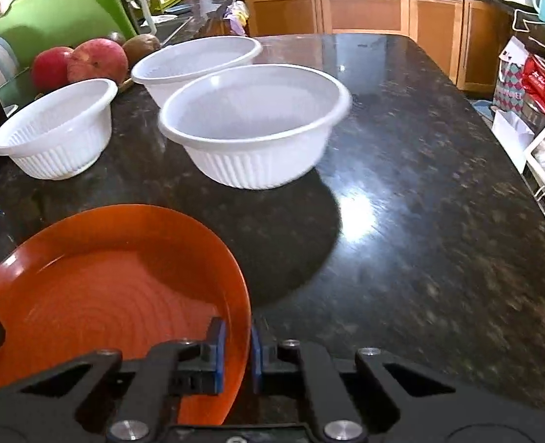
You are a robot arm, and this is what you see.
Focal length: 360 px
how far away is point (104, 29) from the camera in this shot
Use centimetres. 52.7 centimetres
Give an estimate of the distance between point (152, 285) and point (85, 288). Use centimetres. 4.4 centimetres
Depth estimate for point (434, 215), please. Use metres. 0.223 metres
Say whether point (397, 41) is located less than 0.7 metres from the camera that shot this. yes
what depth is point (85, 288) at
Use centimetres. 18.6 centimetres
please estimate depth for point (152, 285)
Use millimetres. 183 millimetres
